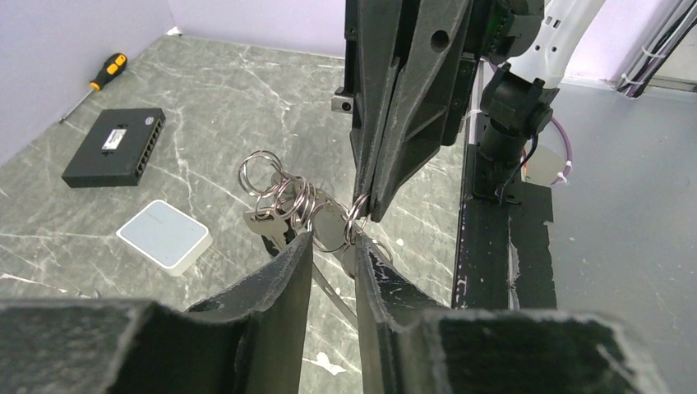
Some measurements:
Point 657,67 sits 633 mm from the camera.
Between point 528,308 and point 30,226, the object deeper in the scene is point 30,226.
The distance from point 200,34 to point 30,226 is 590 mm.
